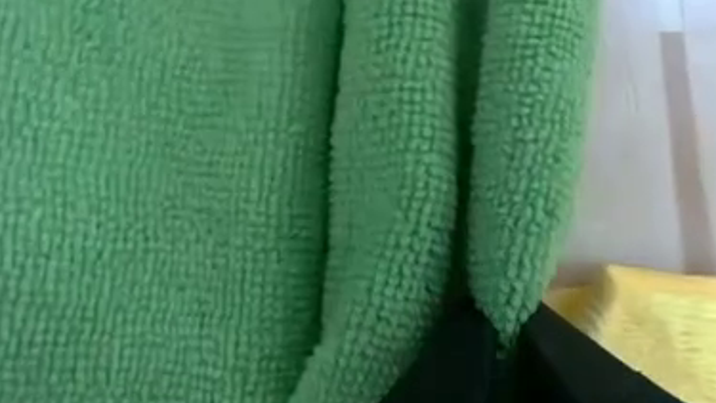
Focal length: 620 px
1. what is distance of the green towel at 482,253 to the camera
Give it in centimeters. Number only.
10
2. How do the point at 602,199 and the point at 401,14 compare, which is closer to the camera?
point at 401,14
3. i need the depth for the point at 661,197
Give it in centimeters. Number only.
15
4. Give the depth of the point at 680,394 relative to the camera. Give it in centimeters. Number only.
15
